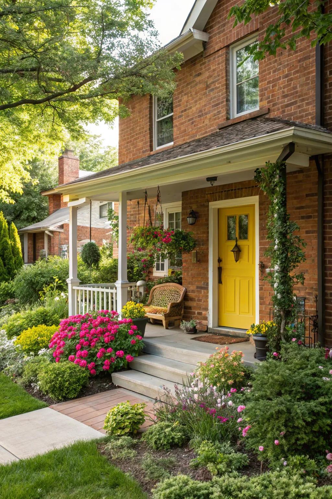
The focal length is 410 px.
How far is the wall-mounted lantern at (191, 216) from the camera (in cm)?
864.1
